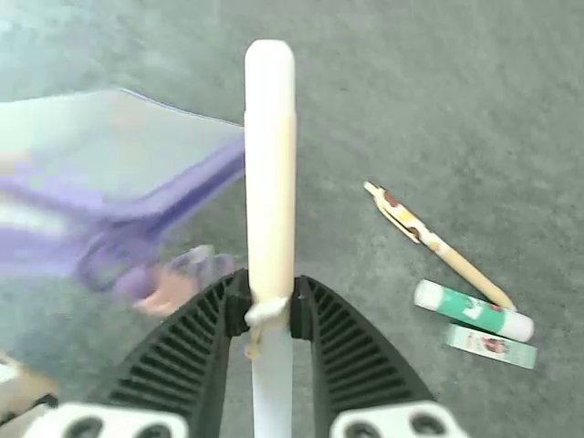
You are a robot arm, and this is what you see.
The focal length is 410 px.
the spot at pixel x=206, y=227 distance from lens	32.9 centimeters
can see the cream patterned pen	1
more distant: the spot at pixel x=573, y=253 or the spot at pixel x=310, y=286	the spot at pixel x=573, y=253
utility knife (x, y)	not found
